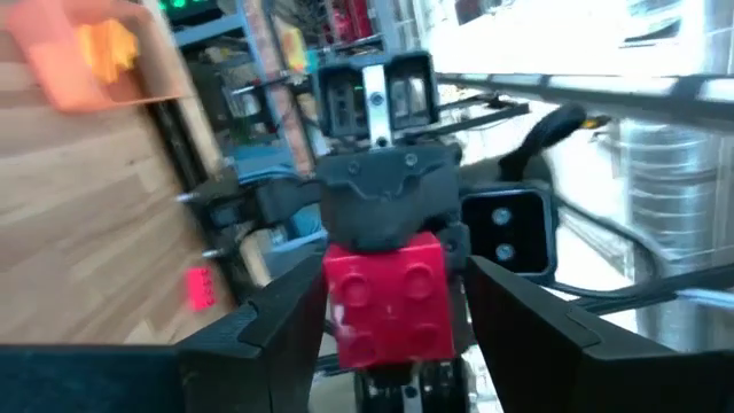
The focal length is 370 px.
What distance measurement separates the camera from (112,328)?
1.354ft

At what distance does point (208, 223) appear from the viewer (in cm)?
63.8

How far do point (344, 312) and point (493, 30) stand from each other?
14.566ft

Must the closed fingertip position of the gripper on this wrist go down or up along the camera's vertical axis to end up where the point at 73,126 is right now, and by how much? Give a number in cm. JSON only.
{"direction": "up", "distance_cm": 11.6}

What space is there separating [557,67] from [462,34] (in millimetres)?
1713

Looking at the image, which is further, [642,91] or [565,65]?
[565,65]

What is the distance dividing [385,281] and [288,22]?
2.069m

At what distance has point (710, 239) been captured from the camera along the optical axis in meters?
2.291

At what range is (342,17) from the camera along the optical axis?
4.652 m

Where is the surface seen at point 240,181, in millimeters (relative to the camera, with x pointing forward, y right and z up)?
(700, -244, 53)

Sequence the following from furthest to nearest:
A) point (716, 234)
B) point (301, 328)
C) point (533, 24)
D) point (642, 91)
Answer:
1. point (533, 24)
2. point (716, 234)
3. point (642, 91)
4. point (301, 328)

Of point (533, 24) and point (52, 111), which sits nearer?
point (52, 111)

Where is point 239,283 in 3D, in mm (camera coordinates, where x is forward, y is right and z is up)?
(689, -242, -137)

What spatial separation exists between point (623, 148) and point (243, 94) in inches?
101.23

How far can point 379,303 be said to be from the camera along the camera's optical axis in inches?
4.03

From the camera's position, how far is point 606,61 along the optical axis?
2.541 m

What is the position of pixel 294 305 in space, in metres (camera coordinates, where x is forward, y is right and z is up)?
(0.073, -0.015, -0.019)

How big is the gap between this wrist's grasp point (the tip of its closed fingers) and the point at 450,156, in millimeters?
46

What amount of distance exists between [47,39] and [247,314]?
1.594 ft

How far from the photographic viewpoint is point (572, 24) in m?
2.799

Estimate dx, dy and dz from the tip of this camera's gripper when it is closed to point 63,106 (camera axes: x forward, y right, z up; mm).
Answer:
(302, -353, 135)

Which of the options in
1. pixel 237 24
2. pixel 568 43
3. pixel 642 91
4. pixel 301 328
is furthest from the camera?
pixel 568 43

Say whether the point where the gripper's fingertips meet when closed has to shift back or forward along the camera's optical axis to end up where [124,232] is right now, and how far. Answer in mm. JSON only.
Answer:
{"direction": "forward", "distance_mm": 356}

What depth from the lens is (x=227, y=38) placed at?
1.570 meters

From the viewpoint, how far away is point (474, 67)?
4288mm

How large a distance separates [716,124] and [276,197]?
1.838 meters

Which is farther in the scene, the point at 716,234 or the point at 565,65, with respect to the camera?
the point at 565,65
